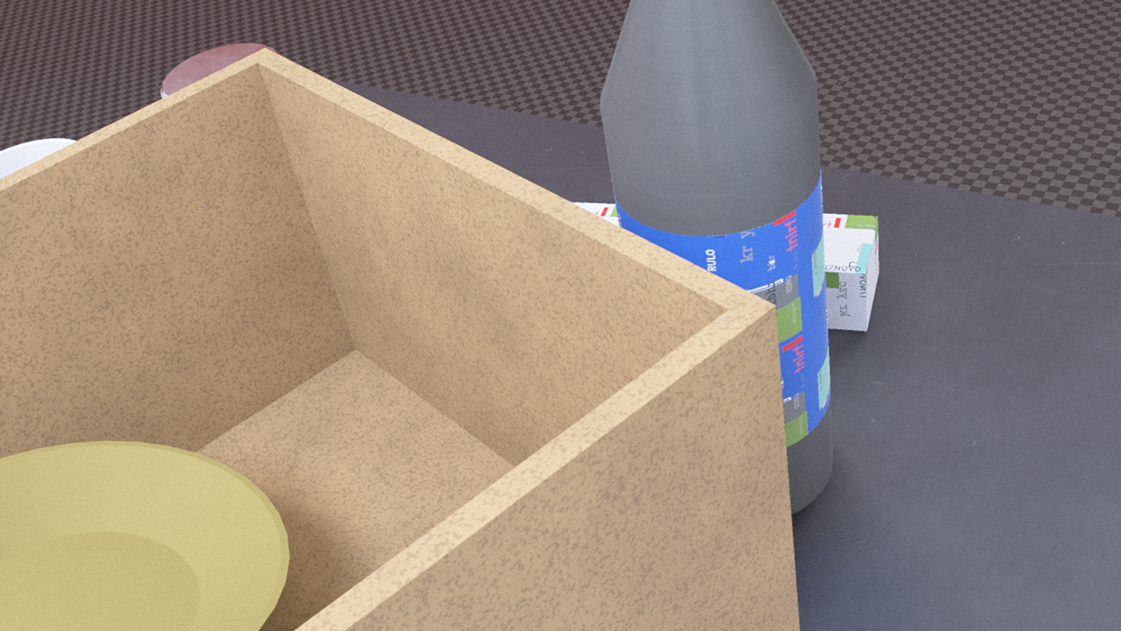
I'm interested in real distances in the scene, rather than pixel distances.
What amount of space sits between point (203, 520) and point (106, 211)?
0.452 ft

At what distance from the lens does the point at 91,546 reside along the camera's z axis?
51.4 cm

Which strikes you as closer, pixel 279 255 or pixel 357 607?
pixel 357 607

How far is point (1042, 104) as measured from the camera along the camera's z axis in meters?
1.928

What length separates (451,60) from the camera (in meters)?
2.349

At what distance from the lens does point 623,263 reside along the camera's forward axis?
418 millimetres

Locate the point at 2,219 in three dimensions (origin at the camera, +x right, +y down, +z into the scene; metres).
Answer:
(-0.224, -0.039, 0.520)

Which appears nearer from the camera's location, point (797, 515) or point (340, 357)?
point (797, 515)

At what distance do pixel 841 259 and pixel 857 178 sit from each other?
0.128 metres

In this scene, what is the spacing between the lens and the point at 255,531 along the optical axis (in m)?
0.507

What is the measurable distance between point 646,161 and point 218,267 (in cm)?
24.6

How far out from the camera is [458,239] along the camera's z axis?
1.656 ft

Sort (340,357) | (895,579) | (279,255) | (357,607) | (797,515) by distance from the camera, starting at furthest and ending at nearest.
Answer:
(340,357), (279,255), (797,515), (895,579), (357,607)

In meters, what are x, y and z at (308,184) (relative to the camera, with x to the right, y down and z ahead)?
(-0.116, -0.060, 0.598)

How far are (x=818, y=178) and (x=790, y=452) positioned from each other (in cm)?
11.9

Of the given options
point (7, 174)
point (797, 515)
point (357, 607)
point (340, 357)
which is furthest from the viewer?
point (7, 174)

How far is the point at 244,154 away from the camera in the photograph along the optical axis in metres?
0.582

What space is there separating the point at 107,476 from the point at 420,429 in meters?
0.146

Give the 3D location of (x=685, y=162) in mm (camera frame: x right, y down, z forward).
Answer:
(41, -51, 431)

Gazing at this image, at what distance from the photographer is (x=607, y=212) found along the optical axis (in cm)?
67.2

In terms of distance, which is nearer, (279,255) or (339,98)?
(339,98)

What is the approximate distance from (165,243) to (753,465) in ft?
0.975

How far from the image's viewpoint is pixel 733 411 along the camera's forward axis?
390mm
